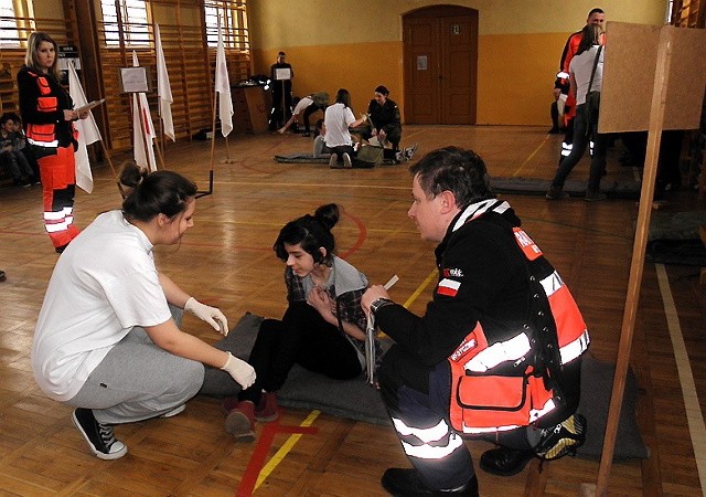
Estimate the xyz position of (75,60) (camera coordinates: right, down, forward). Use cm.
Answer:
(-437, -296, 998)

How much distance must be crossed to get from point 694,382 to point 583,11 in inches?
462

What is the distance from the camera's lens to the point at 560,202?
6.19 m

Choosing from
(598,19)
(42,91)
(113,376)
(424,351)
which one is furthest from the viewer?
(598,19)

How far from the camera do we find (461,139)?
37.8 feet

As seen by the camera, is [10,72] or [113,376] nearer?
[113,376]

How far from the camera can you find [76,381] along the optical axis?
85.7 inches

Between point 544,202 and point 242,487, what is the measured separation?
4811mm

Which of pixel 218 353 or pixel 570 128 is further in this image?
pixel 570 128

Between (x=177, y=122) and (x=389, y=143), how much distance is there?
4873 mm

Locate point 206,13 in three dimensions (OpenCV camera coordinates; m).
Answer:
(-3.17, -5.08, 13.73)

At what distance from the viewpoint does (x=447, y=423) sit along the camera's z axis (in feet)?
6.21

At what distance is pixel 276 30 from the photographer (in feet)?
50.2

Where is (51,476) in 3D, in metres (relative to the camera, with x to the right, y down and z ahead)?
(-1.08, 0.82, 2.27)

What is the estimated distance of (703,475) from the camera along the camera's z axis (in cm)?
215

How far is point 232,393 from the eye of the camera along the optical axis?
9.09ft

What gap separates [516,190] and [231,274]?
3495mm

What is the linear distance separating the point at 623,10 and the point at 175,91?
29.4 ft

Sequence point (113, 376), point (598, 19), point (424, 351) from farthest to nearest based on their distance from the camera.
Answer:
point (598, 19)
point (113, 376)
point (424, 351)

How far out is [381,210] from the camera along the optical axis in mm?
6211

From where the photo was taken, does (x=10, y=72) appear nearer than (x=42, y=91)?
No

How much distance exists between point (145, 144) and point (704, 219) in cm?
555

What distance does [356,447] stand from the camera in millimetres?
2408
